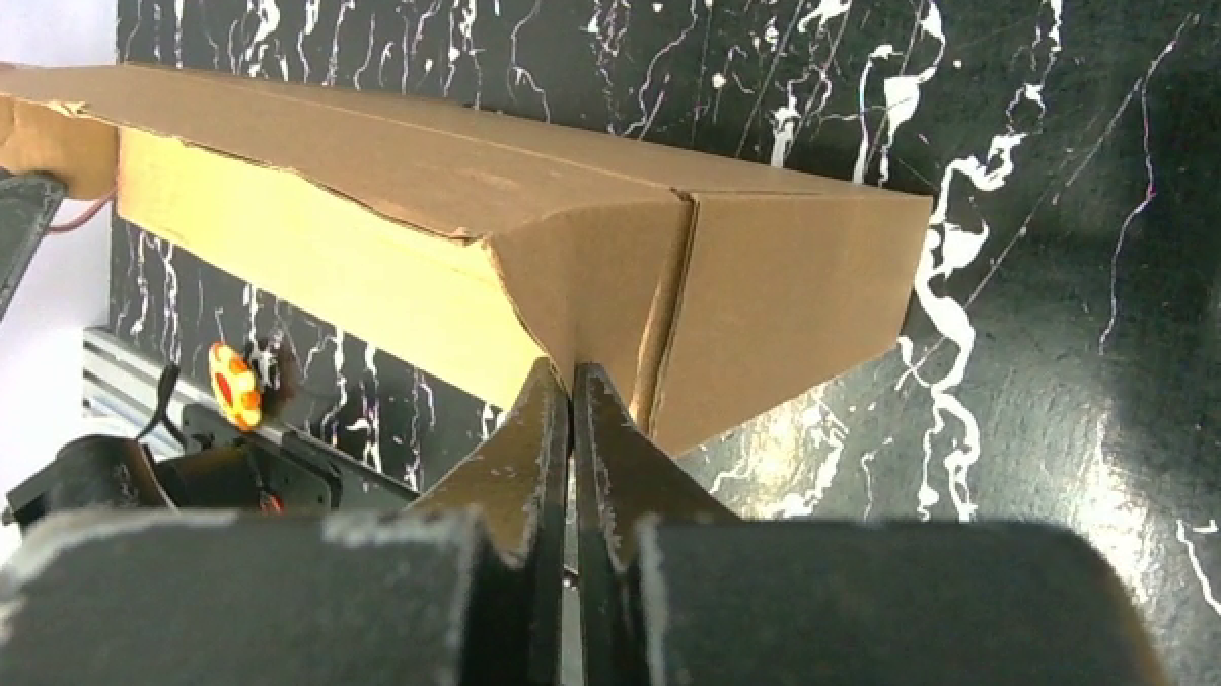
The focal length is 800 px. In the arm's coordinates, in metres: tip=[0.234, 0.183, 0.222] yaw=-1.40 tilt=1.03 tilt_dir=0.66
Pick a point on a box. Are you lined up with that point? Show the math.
Box: pixel (556, 248)
Where the gripper would land if lowered vertically: (716, 348)
Error right in the image ≈ 0.006 m, after correcting for the viewing angle (in raw pixels, the point is left of the landing spot)
Error up in the image ≈ 0.023 m
Image right, in the arm's axes = (cos(yaw), sin(yaw)) = (cos(-1.40), sin(-1.40)) = (0.170, -0.985)
Image up, in the arm's axes = (-sin(yaw), cos(yaw)) = (0.985, 0.170)
Move = error right * image right + error up * image up = 0.006 * (0.170, -0.985) + 0.023 * (0.985, 0.170) = (0.024, -0.002) m
Goal = tip + move = (0.234, 0.183) + (0.024, -0.002) = (0.258, 0.181) m
Distance to move = sqrt(0.024^2 + (-0.002)^2) = 0.024 m
Lined up (within 0.02 m)? 0.024 >= 0.02, so no
